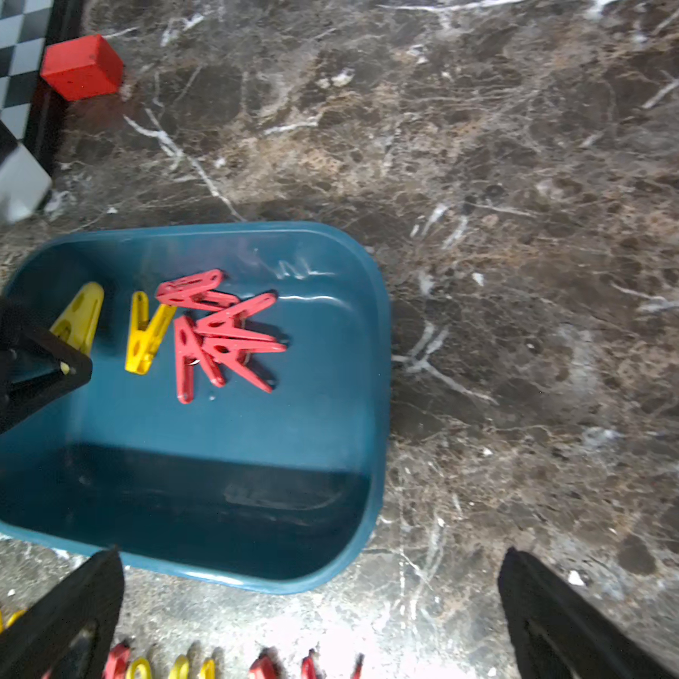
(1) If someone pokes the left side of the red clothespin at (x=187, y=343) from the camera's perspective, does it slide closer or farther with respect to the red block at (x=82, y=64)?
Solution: Farther
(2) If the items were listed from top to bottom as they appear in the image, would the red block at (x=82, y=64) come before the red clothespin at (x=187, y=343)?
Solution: Yes
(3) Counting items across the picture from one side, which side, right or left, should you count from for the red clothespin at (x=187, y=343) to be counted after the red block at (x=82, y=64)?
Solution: Left
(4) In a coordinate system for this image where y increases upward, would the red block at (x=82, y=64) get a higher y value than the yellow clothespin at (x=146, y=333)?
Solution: Yes
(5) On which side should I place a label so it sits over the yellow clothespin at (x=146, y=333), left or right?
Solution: Left
